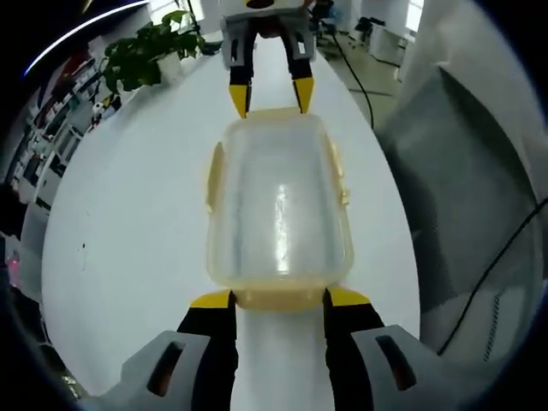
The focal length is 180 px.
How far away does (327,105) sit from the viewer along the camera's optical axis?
11.73 inches

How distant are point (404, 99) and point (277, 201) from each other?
25.8 centimetres

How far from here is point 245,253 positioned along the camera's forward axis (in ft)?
0.59

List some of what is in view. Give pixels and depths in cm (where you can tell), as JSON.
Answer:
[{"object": "potted plant", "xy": [141, 53]}, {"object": "yellow side latches", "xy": [215, 178]}, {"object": "white counter", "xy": [128, 214], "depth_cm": 23.1}, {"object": "clear plastic food container", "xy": [278, 205]}]

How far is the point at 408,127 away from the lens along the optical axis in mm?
208

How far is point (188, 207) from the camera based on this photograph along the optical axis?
0.742 ft

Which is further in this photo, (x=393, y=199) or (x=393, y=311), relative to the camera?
(x=393, y=199)

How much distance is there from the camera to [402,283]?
16.5 centimetres

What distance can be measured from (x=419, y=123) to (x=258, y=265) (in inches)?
11.66

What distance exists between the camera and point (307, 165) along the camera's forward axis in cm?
22.3

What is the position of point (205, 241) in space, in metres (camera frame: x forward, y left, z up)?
(0.205, 0.089, -0.041)

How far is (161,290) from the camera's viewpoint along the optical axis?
0.18 metres

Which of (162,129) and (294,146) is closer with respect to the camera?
(294,146)

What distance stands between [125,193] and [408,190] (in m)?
0.49

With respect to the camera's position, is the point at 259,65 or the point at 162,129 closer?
the point at 162,129

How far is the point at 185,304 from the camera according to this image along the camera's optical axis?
0.569ft

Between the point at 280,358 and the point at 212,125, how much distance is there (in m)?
0.37

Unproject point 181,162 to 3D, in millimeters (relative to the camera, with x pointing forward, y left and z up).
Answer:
(263, 161, 73)
